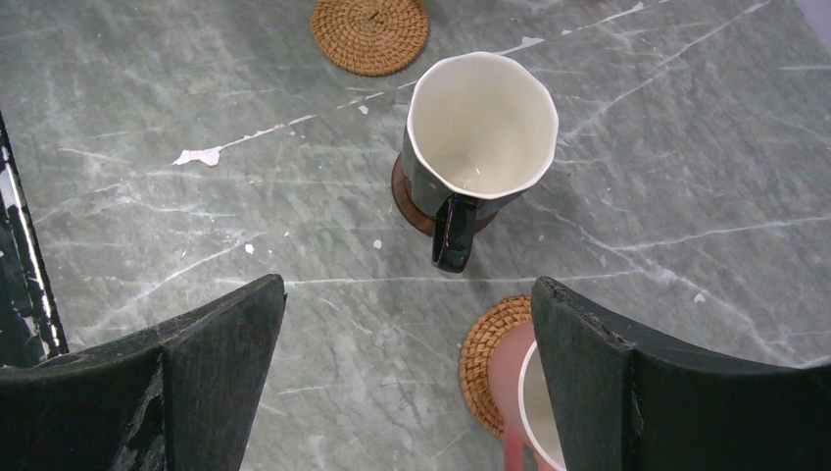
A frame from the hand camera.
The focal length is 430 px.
> Does the end effector have to travel left to line up with the woven coaster at <370, 33>? Answer yes or no.
Yes.
> The pink cup right of the gripper? Answer yes or no.
Yes.
> how much left or right till im lined up with the black mug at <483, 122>
Give it in cm. Use signs: + is right.
4.5
> find the forward offset of the pink cup from the fingertips along the tool axis
Give it in cm.
0.9
> Determine the left-right offset of the dark brown coaster at <396, 183> from the fingertips. Give it in cm. Count right as positive.
-1.6
